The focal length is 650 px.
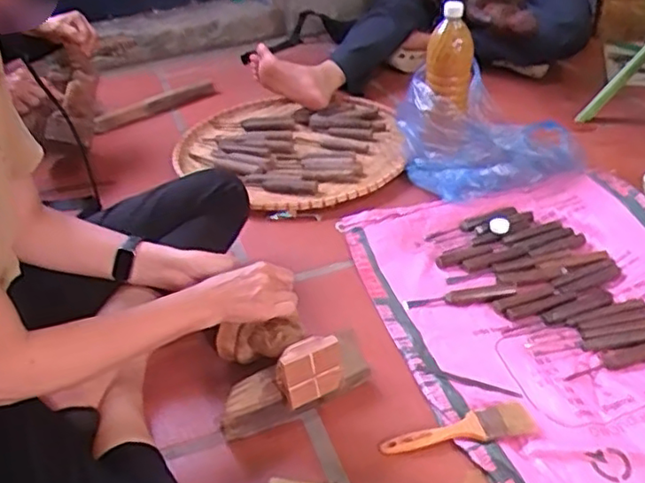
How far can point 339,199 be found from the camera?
1.175m

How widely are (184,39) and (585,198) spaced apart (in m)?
1.074

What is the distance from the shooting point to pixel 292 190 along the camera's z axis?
1.195 metres

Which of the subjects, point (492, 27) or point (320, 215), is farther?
point (492, 27)

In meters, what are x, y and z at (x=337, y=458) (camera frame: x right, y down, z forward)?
(0.017, 0.257, 0.771)

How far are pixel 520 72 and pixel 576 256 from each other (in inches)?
27.78

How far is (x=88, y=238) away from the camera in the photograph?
2.705 ft

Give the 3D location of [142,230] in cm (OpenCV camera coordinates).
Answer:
(-24.7, -1.5, 89.1)

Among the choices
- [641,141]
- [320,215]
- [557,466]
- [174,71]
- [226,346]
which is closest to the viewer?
[557,466]

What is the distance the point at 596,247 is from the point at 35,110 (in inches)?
38.84

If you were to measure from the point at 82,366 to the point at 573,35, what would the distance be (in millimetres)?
1248

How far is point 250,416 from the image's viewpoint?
780 millimetres

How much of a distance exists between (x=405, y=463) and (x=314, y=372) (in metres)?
0.150

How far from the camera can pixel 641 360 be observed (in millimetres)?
843

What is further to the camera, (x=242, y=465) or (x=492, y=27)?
(x=492, y=27)

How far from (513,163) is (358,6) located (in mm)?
1205

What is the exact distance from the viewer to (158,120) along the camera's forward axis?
56.77 inches

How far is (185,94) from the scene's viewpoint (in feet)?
4.798

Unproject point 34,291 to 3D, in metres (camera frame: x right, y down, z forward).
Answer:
(-0.359, 0.062, 0.814)

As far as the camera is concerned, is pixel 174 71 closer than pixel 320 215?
No

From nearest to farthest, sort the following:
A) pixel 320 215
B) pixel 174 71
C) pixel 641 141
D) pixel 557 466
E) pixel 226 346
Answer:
pixel 557 466 < pixel 226 346 < pixel 320 215 < pixel 641 141 < pixel 174 71

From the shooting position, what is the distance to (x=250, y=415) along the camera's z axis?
2.557ft

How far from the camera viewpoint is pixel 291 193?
1.188 meters
